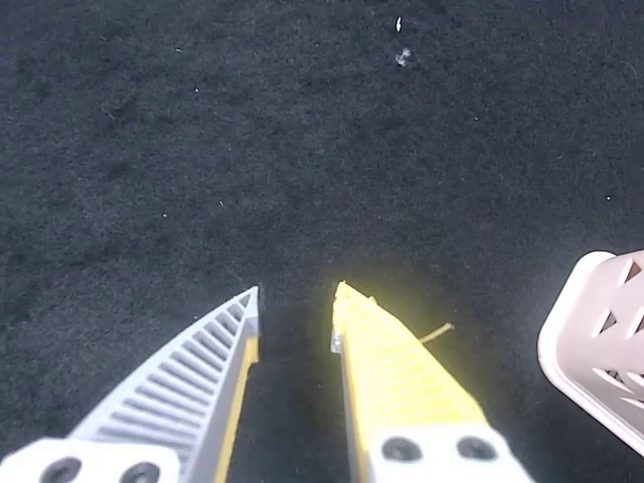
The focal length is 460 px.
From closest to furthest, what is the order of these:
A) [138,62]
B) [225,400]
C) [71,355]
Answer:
[225,400], [71,355], [138,62]

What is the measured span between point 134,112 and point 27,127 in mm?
40

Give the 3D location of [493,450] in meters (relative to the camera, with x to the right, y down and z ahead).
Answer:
(0.031, 0.036, 0.077)

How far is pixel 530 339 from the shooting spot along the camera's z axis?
0.688 ft

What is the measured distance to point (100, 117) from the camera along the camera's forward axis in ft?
0.61

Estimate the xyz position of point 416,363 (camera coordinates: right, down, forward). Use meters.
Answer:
(0.024, 0.030, 0.106)

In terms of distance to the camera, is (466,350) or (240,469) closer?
(240,469)

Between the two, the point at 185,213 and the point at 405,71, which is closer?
the point at 185,213

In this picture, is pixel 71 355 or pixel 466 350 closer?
pixel 71 355

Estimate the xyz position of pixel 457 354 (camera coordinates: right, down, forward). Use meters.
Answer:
(0.064, 0.052, 0.201)

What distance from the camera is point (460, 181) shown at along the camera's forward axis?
218 millimetres

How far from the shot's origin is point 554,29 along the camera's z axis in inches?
9.78

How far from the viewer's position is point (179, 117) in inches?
7.63

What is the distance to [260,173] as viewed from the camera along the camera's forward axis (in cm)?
19.7

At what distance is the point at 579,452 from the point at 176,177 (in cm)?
21.3

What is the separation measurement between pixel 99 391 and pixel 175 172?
89 mm

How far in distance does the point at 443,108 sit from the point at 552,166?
0.209ft

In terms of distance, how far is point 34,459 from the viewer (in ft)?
0.23

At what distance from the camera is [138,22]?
19.8cm

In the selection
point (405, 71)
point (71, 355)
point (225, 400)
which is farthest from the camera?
point (405, 71)

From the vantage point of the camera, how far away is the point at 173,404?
0.305 ft

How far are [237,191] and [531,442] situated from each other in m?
0.17

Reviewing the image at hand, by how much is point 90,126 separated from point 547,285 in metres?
0.21
